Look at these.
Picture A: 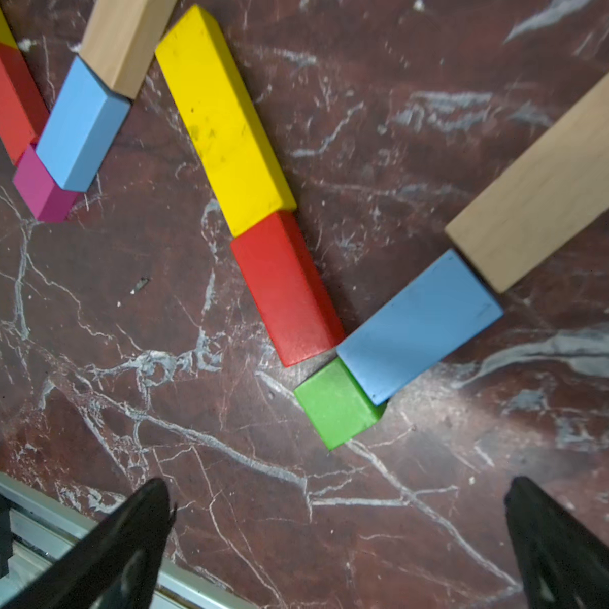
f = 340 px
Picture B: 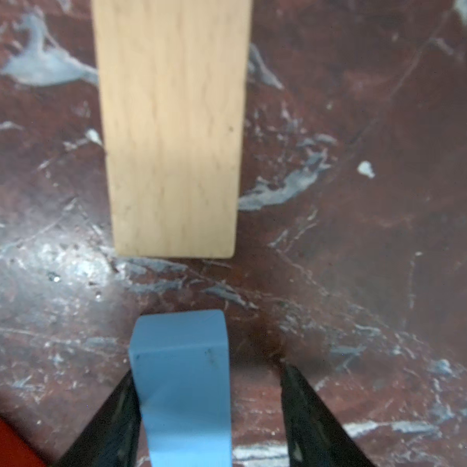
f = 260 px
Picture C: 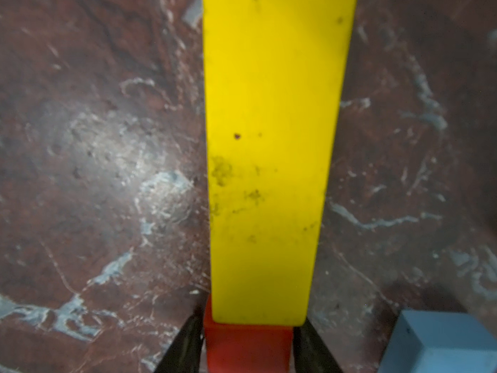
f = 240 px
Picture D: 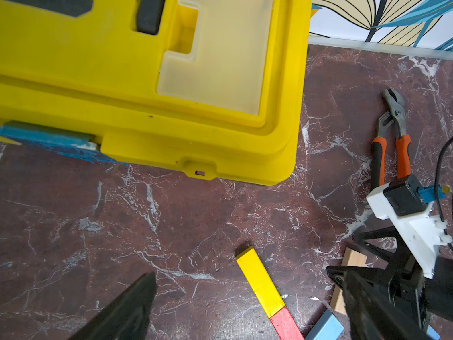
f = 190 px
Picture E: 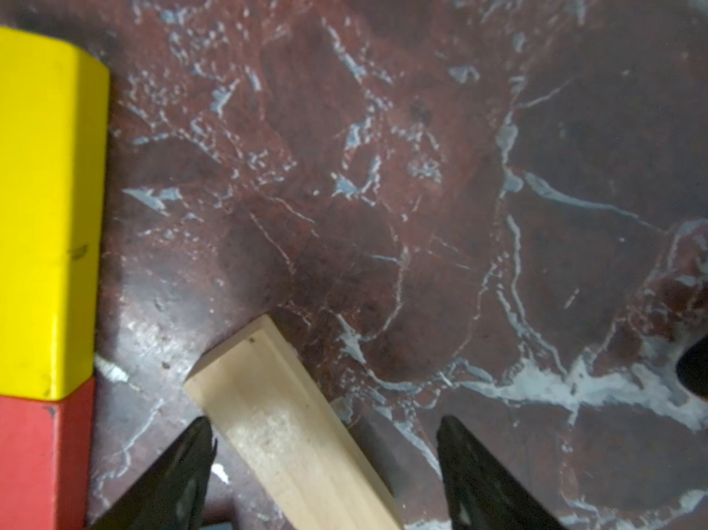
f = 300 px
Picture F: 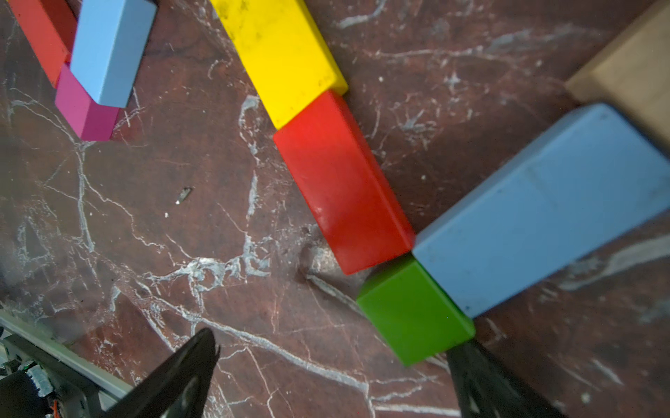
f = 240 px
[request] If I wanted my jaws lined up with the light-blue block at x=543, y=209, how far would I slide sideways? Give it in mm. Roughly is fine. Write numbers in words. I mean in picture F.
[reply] Sixty millimetres to the right.
